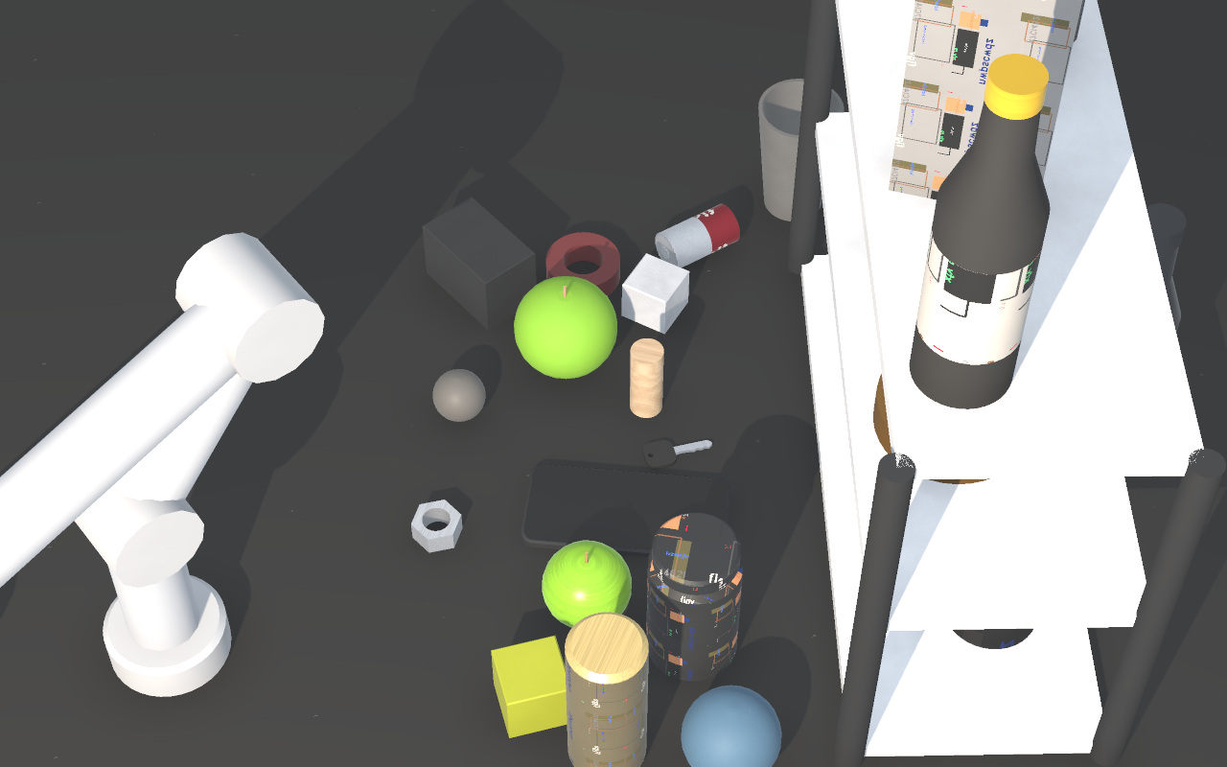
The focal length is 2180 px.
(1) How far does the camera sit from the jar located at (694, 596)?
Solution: 143cm
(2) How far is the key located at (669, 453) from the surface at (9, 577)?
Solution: 52cm
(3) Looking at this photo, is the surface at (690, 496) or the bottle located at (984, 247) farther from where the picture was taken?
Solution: the surface at (690, 496)
